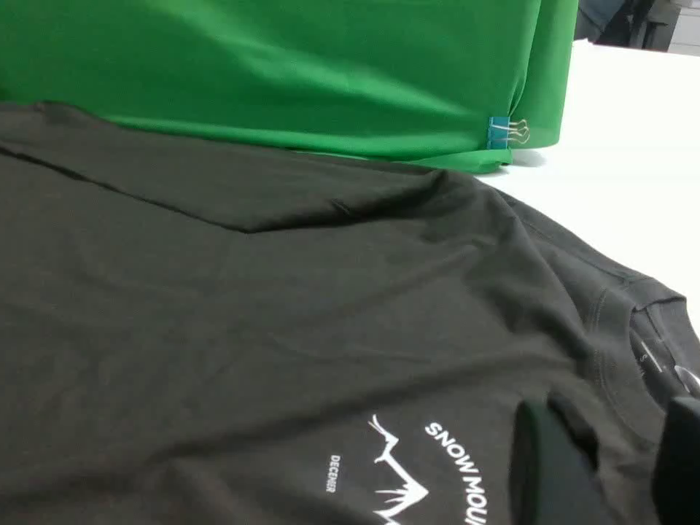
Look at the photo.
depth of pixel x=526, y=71 66.7 centimetres
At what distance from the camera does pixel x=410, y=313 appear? 42.6 centimetres
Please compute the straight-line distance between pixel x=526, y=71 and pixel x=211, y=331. 44.3 centimetres
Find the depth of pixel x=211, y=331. 39.5 centimetres
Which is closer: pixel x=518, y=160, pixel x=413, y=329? pixel x=413, y=329
